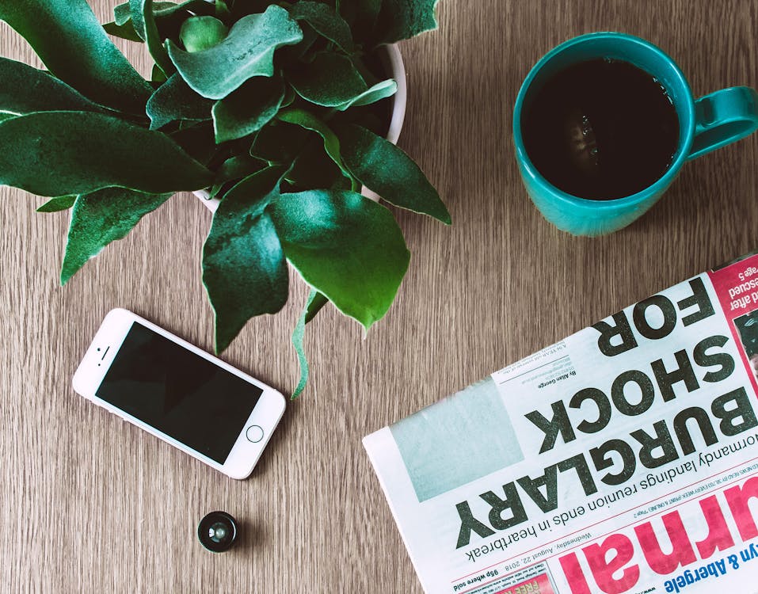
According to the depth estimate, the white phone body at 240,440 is 65.9 centimeters from the camera.
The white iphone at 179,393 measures 6.0 centimeters across.
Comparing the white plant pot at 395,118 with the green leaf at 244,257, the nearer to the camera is the green leaf.
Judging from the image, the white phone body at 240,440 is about 12.4 centimeters long.
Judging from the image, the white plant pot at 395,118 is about 12.1 centimeters long.
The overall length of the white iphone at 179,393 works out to 12.5 centimeters.
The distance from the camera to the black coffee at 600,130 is 58.7 centimeters.
